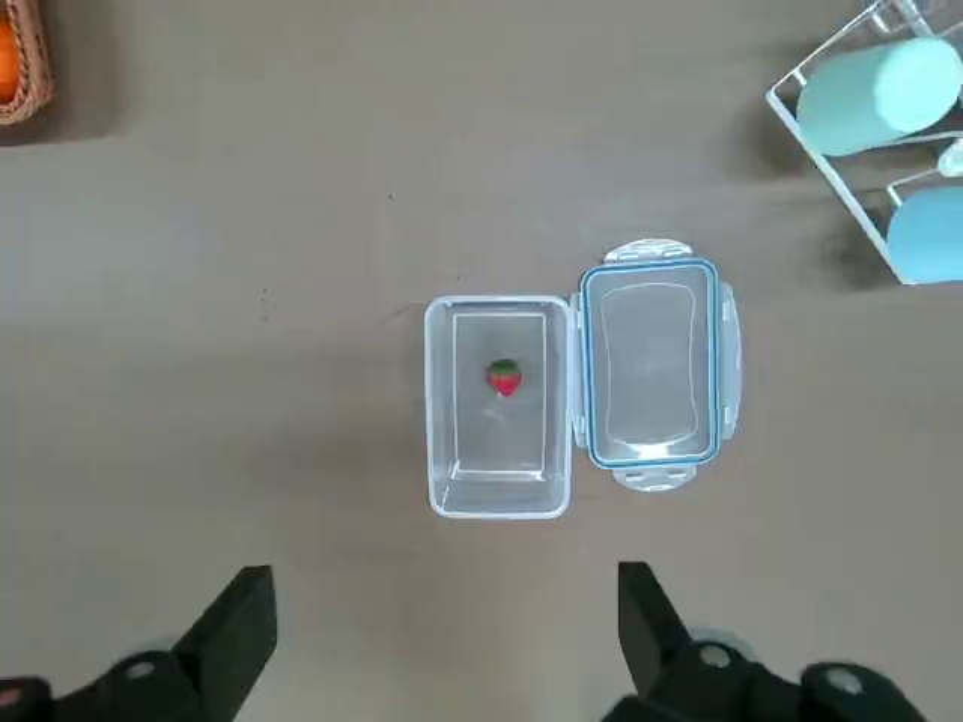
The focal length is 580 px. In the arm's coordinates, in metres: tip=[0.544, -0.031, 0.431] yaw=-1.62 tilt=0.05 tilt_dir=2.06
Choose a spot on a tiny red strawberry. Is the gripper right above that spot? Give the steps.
Tiny red strawberry: at (504, 378)
Where the gripper would land: (495, 357)
Offset right in the picture ≈ 0.009 m
Offset up in the picture ≈ -0.017 m
Picture right, in the arm's axes = (cos(yaw), sin(yaw)) = (cos(-1.62), sin(-1.62)) = (-0.049, -0.999)
Picture up, in the arm's axes = (-sin(yaw), cos(yaw)) = (0.999, -0.049)
Move = offset right × picture right + offset up × picture up = 0.009 × (-0.049, -0.999) + (-0.017) × (0.999, -0.049) = (-0.017, -0.008) m
New position = tip + move = (0.544, -0.031) + (-0.017, -0.008) = (0.527, -0.039) m
Distance to move = √((-0.017)² + (-0.008)²) = 0.019 m
Lined up (within 0.02 m)? 0.019 < 0.02, so yes
